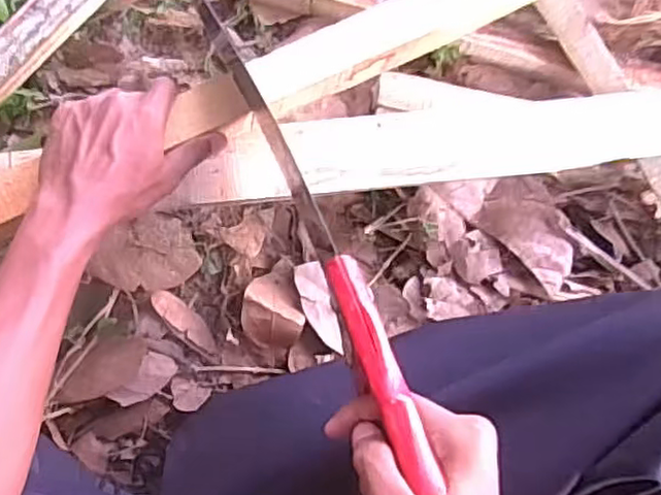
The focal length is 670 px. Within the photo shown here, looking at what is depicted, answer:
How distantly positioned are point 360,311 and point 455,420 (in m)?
0.072

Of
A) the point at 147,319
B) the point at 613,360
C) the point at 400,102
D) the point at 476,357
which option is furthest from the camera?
the point at 400,102

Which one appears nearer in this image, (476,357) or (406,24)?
(476,357)

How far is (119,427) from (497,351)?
1.003 feet

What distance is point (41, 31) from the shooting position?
1.830 ft

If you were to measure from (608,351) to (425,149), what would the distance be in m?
0.207

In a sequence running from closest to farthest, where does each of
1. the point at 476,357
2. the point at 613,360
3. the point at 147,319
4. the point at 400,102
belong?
the point at 613,360 < the point at 476,357 < the point at 147,319 < the point at 400,102

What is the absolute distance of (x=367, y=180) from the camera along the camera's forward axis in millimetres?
541

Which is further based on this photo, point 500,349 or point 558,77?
point 558,77

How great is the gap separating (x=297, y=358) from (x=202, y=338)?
0.082 metres

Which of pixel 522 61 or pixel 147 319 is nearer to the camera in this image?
pixel 147 319

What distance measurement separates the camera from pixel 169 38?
624 mm

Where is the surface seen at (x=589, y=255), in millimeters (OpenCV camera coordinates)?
(196, 9, 596)

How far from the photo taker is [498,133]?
0.584m

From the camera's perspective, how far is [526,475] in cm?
40.2

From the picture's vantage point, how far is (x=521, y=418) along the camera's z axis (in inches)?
16.34

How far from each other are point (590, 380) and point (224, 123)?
29.2 cm

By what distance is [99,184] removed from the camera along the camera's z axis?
1.418ft

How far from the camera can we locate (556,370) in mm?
424

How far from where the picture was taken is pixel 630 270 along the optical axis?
1.988 ft

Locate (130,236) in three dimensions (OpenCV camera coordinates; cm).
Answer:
(-17.4, -1.0, 56.0)

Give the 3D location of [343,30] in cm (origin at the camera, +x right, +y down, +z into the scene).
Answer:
(0.5, -16.8, 55.0)

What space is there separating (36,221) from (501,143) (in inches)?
14.47
